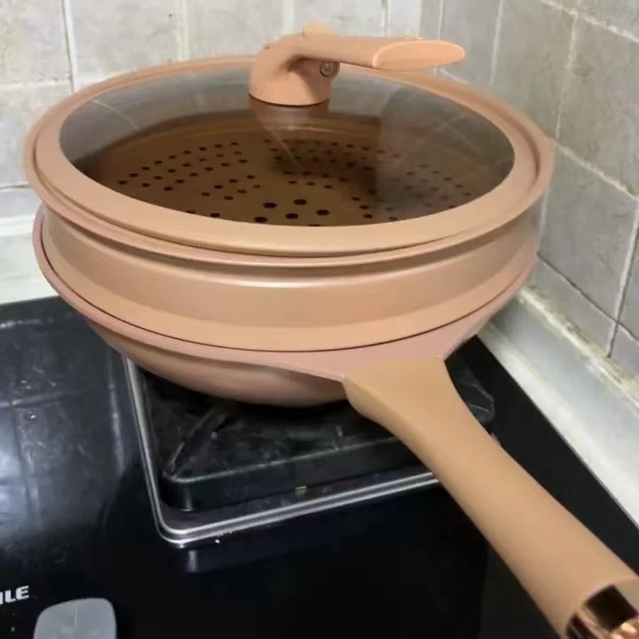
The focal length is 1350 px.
How far off is the pink lid handle @ (323, 58) from whoever took this picture, in millimeters?
Answer: 870 mm.
Checking: how far is the lid rim @ (298, 239) from the pink lid handle @ (323, 58), in millimeters?
Answer: 186 mm.
So which is further, the glass lid or the lid rim?
Answer: The glass lid.
What's the camera's distance to point (68, 278), in millimeters?
Answer: 801 mm.
Compute the depth of point (191, 356) in camera coordinates. (Unit: millimeters)
Answer: 769 mm.
From the camera's point of view, how much farther is point (598, 271) than point (457, 442), in millimeters?
Answer: 254 mm.
If you stretched a string from point (191, 356) straight to the glass lid @ (287, 149), how long would it be, in millimeters?
Answer: 180 mm.
